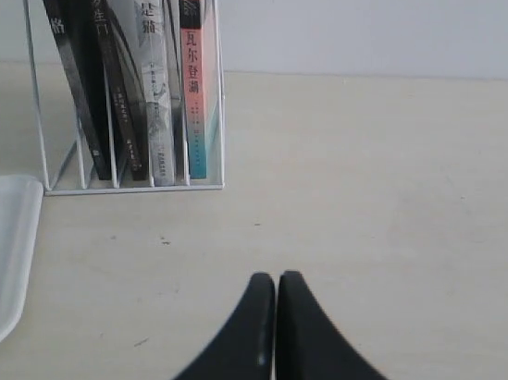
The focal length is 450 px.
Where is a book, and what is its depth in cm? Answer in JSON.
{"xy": [67, 6], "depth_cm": 35.4}
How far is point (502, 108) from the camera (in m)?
0.599
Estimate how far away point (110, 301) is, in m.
0.330
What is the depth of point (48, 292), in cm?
33.5
